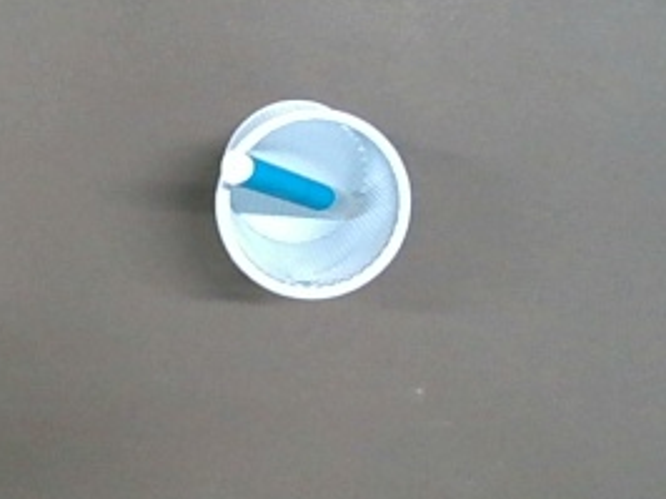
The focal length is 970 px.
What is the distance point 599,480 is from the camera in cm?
60.5

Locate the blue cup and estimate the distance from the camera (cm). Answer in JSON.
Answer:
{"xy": [314, 264], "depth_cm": 50.7}

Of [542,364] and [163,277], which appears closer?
[163,277]

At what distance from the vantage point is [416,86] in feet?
1.803

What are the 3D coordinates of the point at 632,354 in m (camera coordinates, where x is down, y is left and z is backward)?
(0.061, -0.168, -0.593)

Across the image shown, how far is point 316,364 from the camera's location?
0.571m

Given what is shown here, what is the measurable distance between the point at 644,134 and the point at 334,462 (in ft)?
0.833

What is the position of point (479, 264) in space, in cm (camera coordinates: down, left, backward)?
(0.9, -8.0, -57.2)

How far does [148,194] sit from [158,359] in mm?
97

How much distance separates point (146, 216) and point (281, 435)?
0.499ft

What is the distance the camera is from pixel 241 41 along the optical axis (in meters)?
0.533

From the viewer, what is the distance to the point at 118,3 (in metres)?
0.521

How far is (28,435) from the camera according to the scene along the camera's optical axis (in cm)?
55.7

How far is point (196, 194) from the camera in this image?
54.5cm

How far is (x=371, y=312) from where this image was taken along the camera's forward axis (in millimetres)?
569

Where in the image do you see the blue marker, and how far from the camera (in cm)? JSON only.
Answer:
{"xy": [294, 184], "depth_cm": 47.4}

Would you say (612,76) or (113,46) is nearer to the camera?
(113,46)

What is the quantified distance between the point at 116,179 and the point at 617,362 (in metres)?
0.306
